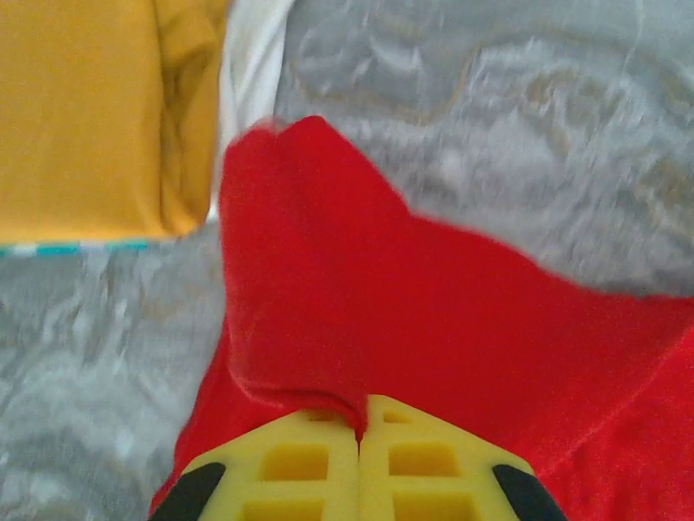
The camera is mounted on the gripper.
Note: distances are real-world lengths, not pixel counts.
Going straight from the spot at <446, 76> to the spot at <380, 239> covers 0.098 meters.
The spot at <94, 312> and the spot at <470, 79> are 0.248 meters apart.
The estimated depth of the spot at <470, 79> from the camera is 0.232 meters.
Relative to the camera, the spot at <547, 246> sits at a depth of 0.224 meters.
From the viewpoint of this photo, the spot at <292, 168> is 0.225 meters away.
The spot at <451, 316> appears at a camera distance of 0.219 meters.
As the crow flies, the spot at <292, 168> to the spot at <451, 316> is 0.113 meters.
